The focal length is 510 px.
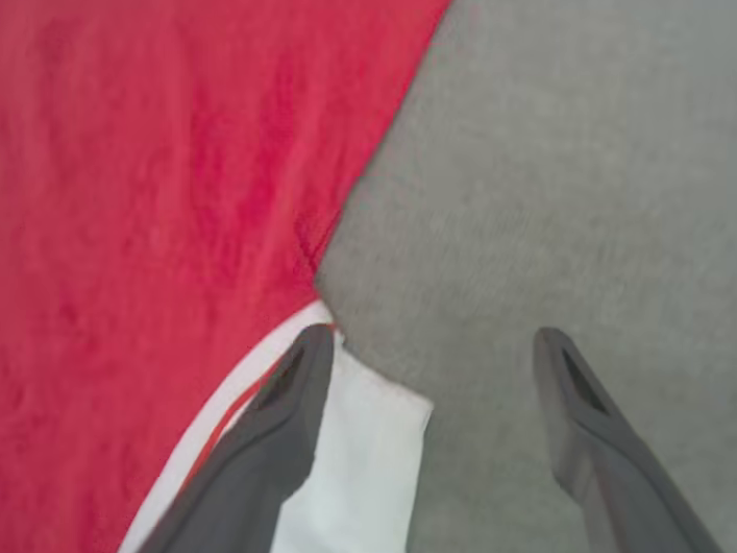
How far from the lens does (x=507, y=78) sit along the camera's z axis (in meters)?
0.219

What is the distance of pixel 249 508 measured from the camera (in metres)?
0.073

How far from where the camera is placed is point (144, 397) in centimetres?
20.8

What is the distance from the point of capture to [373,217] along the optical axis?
210mm

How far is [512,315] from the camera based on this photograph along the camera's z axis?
0.634 feet

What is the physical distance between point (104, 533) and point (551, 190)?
8.33 inches

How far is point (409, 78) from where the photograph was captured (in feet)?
0.734

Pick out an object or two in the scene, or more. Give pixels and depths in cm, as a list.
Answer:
- bare desk (697, 190): 19.6 cm

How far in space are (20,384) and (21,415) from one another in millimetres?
12

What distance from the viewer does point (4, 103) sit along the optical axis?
24.4 centimetres

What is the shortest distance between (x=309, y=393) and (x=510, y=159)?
152 mm

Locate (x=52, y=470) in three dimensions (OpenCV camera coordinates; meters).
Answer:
(-0.117, 0.072, 0.207)

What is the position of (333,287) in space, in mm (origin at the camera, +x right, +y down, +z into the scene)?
(-14, 4, 205)

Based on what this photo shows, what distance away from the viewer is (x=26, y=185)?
0.762 feet

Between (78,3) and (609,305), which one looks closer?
(609,305)

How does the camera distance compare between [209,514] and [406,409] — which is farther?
[406,409]

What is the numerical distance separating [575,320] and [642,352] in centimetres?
2.6
